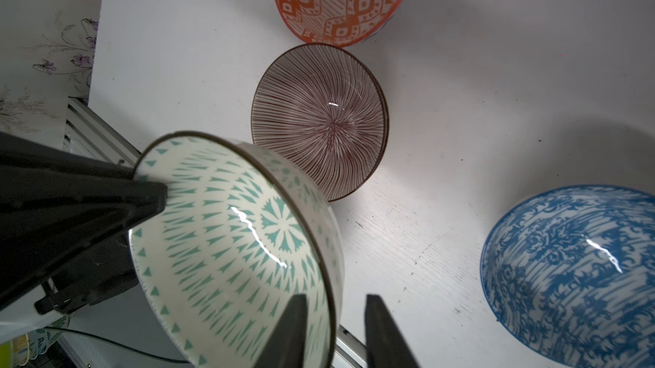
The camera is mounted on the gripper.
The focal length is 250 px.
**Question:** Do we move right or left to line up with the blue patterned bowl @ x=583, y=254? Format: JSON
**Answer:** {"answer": "right"}

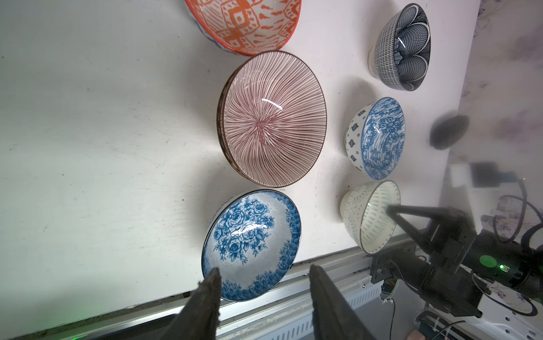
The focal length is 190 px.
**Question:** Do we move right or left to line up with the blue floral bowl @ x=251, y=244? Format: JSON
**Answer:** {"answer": "left"}

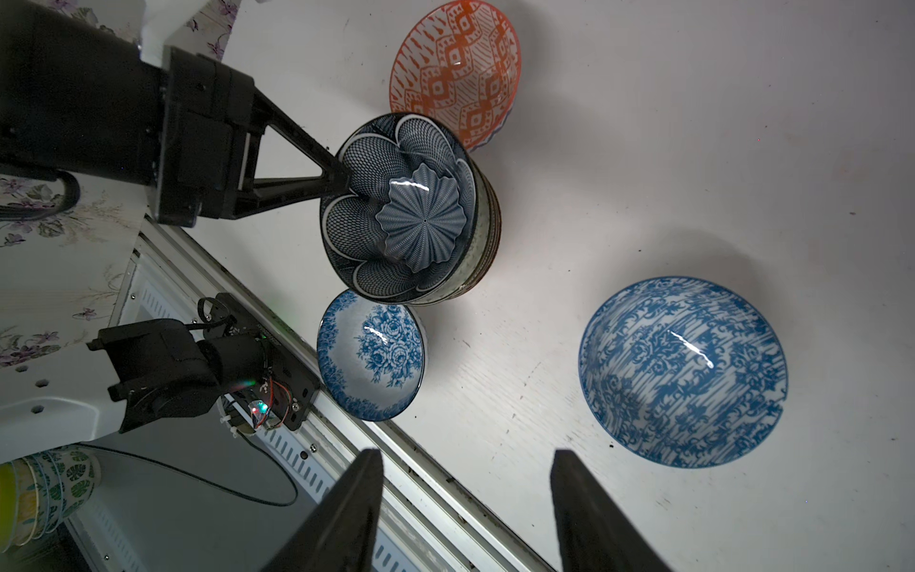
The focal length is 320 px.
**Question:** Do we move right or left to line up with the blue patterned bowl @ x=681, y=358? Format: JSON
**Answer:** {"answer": "right"}

